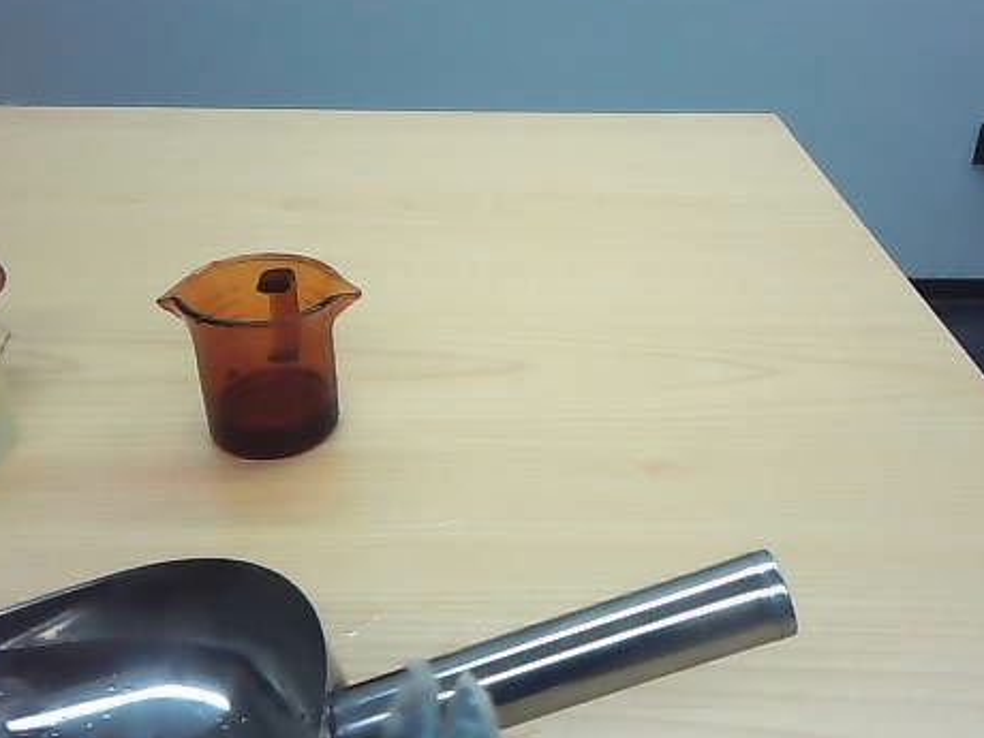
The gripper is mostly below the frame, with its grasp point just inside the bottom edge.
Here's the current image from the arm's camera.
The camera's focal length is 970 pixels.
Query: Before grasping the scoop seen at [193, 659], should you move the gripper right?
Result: no
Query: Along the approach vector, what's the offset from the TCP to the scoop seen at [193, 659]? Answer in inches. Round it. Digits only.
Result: 4
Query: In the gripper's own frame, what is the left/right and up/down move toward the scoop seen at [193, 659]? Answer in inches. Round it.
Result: 3 left and 4 down
